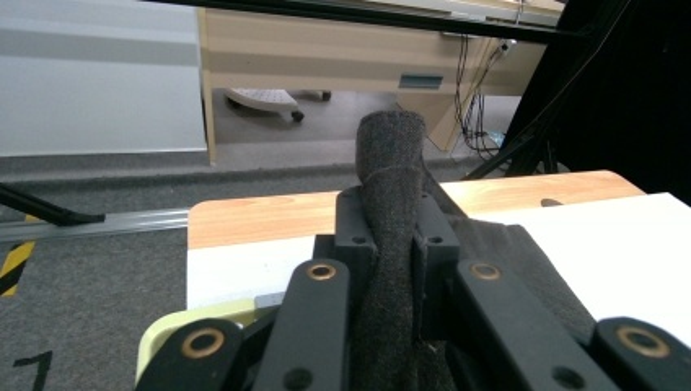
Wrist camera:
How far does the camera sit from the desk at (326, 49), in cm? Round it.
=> 133 centimeters
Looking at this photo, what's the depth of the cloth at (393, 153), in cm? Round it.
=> 10 centimeters
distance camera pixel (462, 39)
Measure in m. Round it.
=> 1.47 meters
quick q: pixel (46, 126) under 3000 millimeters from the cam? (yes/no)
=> Yes
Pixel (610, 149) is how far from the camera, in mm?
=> 1443 millimeters
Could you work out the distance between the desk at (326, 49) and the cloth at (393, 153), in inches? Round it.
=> 53 inches
